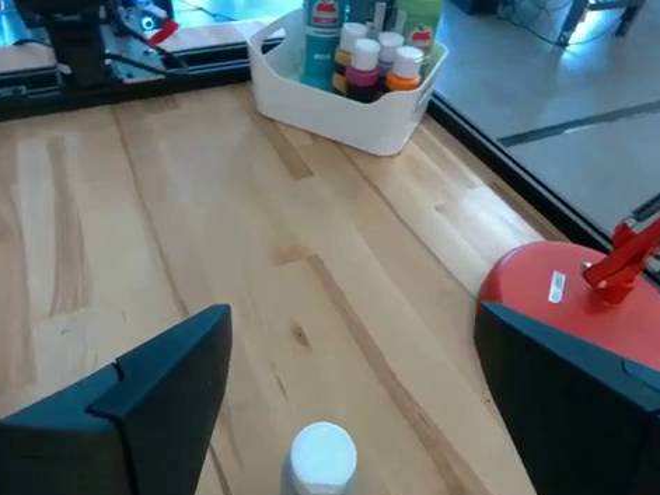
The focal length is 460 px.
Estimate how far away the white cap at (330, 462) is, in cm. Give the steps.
Actual size ~ 2.6 cm
Endpoints: (290, 462), (356, 462)
Size in pixels = 356 - 290 = 66 px
Distance = focal length * actual size / size in pixels = 460 * 2.6 / 66 = 18.1 cm
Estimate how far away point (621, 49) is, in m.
2.921
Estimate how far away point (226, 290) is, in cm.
35.6
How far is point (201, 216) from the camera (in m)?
0.410
